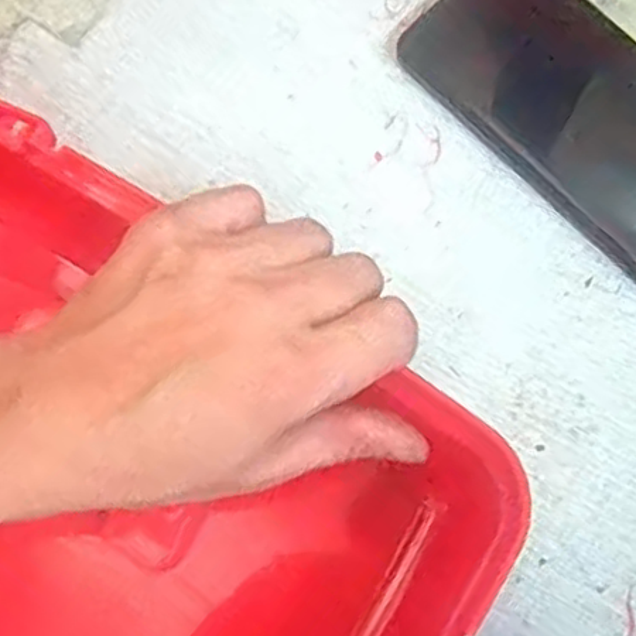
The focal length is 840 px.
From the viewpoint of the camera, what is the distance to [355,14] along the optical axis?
15.01 inches

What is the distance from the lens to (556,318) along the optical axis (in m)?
0.344

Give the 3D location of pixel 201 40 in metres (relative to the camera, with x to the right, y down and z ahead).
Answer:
(-0.052, -0.124, 0.382)

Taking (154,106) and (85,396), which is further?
(154,106)

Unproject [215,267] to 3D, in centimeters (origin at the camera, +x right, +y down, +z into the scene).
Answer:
(-2.9, -1.4, 24.4)

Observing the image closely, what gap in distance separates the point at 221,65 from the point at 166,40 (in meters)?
0.028

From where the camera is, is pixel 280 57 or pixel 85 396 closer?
pixel 85 396

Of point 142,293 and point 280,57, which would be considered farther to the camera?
point 280,57

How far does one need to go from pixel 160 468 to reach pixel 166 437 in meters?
0.010

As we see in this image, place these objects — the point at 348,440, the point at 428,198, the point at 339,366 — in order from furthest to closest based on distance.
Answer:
the point at 428,198 > the point at 348,440 > the point at 339,366

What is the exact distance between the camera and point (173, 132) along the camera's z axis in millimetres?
374

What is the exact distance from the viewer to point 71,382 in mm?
249

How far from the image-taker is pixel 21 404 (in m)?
0.249

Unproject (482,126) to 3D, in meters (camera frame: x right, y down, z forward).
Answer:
(0.072, -0.083, 0.364)

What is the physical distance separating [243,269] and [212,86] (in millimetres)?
161

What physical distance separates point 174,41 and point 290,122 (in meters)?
0.066

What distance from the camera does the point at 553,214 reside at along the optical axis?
13.93 inches

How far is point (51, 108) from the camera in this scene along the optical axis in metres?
0.377

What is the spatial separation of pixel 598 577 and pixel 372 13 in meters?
0.259

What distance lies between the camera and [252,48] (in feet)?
1.248

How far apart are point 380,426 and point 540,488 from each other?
9.0cm

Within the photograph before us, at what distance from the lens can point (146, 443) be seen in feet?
0.803

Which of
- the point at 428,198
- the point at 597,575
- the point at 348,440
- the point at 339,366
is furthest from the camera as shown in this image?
the point at 428,198
